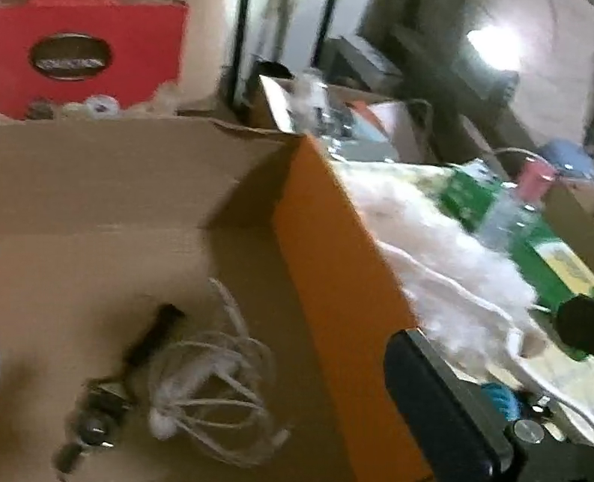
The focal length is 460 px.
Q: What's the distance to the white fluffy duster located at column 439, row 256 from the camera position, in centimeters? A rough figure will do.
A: 33 centimeters
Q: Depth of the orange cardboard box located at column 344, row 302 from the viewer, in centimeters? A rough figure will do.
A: 28 centimeters
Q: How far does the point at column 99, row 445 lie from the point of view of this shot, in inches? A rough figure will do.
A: 9 inches
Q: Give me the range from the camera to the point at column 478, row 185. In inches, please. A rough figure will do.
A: 18 inches
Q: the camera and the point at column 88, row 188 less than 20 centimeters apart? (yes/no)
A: no
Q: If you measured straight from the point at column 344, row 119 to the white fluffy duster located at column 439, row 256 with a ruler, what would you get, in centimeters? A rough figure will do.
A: 53 centimeters
